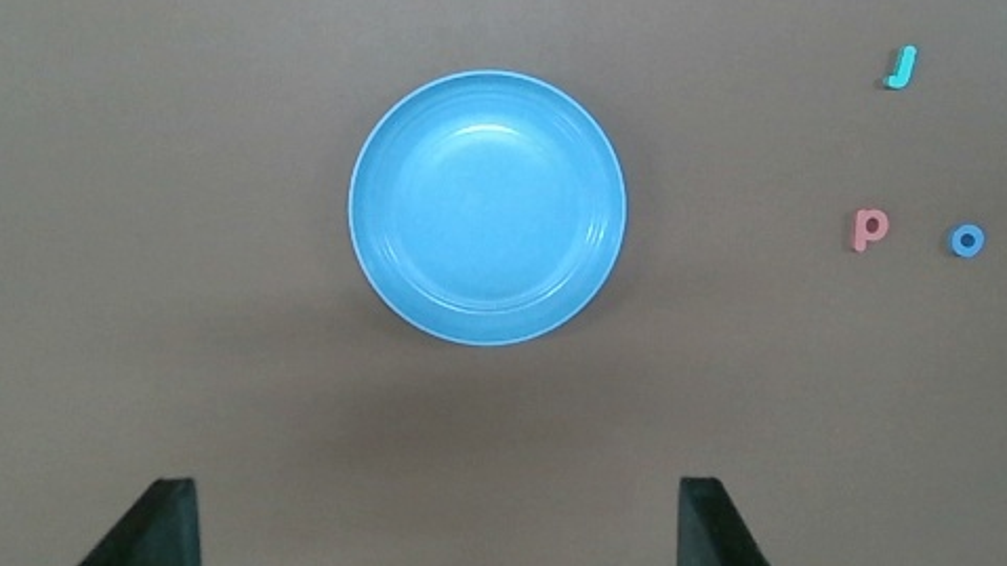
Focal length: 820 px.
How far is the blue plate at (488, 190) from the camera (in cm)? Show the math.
Actual span: about 19.6 cm
Edges: (350, 209), (625, 209)
Span in the image = 625 - 350 = 275 px
Depth = focal length * actual span / span in the image = 820 * 19.6 / 275 = 58.4 cm
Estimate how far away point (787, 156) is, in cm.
60.9
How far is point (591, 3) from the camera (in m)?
0.592
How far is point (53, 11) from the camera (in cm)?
57.8
